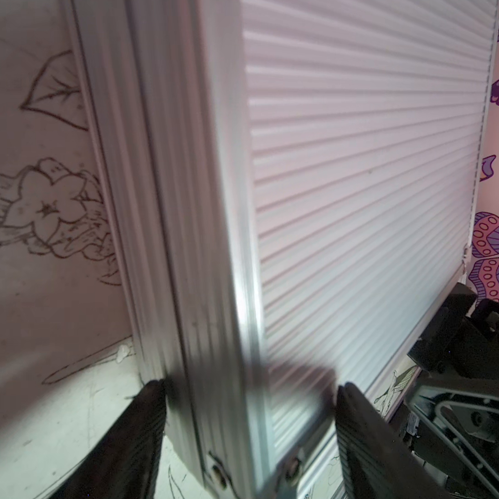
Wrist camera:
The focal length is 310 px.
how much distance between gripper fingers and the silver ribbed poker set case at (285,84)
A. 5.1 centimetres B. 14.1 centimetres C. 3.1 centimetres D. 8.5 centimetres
D
